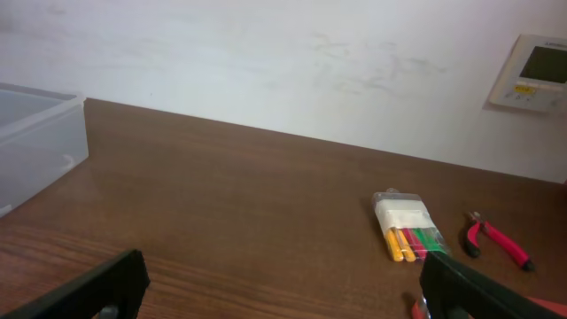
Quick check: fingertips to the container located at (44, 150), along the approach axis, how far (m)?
0.243
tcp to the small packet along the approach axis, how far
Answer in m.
0.208
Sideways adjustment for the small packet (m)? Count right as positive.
0.159
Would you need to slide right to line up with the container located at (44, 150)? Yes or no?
No
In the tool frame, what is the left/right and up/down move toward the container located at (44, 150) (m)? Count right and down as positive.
-0.287, 0.062
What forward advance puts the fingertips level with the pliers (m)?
0.269
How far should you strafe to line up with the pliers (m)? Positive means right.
0.289
